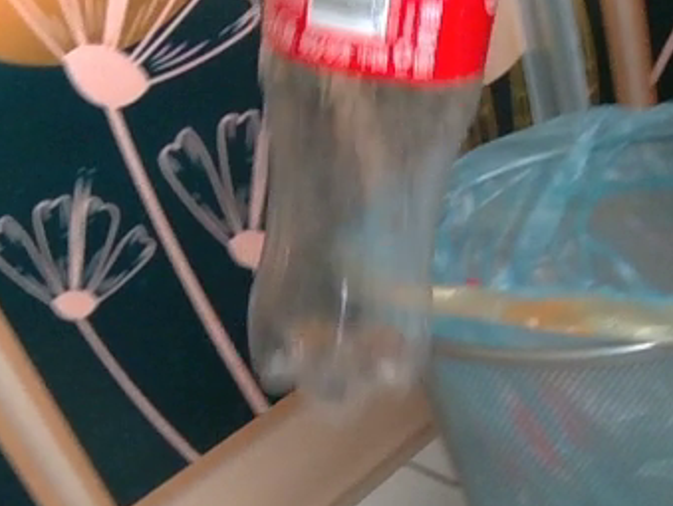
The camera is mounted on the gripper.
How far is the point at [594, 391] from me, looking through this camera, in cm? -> approx. 32.4 cm
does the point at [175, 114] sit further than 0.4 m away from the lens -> yes
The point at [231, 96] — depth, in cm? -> approx. 62.5 cm
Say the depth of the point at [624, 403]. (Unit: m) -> approx. 0.326 m
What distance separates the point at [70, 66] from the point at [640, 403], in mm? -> approx. 424 mm
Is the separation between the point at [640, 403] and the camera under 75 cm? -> yes
